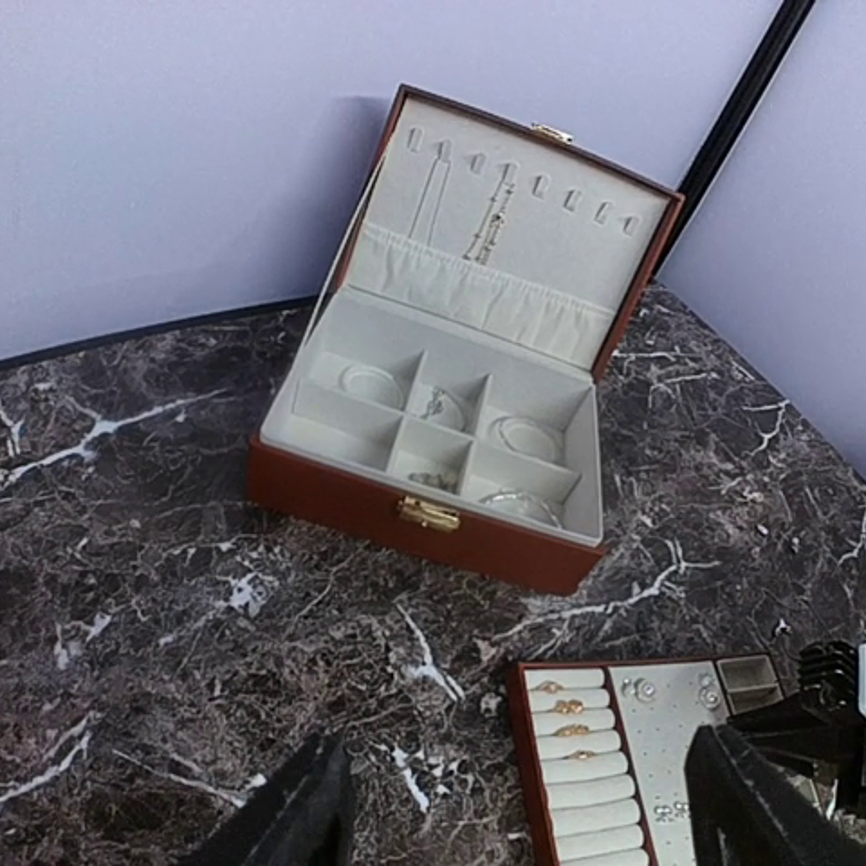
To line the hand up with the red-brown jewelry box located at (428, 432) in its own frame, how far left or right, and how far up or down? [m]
left: 0.061; down: 0.089
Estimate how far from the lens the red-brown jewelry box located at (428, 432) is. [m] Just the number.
0.439
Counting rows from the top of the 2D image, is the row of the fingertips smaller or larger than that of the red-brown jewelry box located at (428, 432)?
larger
